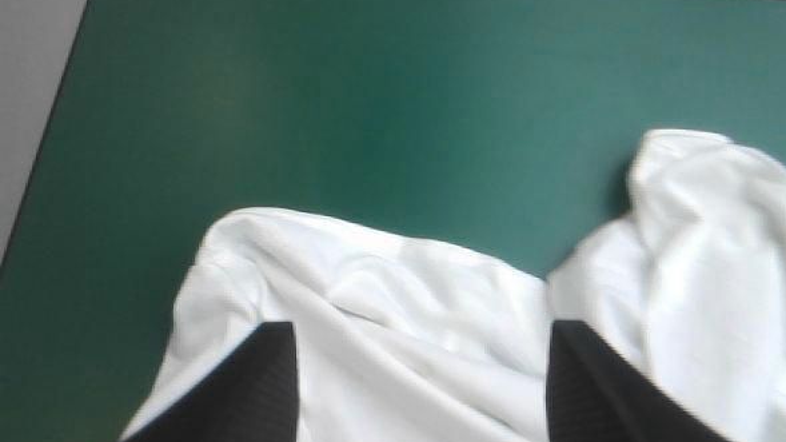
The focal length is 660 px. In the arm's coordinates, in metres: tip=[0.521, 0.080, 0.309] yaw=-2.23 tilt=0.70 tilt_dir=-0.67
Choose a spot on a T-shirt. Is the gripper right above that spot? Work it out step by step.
T-shirt: at (441, 359)
Spot straight below the gripper: (423, 401)
Offset right in the picture ≈ 0.010 m
Offset up in the picture ≈ 0.019 m
Picture right, in the arm's axes = (cos(yaw), sin(yaw)) = (cos(-2.23), sin(-2.23)) = (-0.612, -0.790)
Picture up, in the arm's axes = (-sin(yaw), cos(yaw)) = (0.790, -0.612)
Move = offset right × picture right + offset up × picture up = 0.010 × (-0.612, -0.790) + 0.019 × (0.790, -0.612) = (0.009, -0.020) m
Target = tip + move = (0.521, 0.080) + (0.009, -0.020) = (0.530, 0.060) m
Length of the move = √(0.009² + (-0.020)²) = 0.022 m
Lined up (within 0.02 m)? 0.022 ≥ 0.02, so no
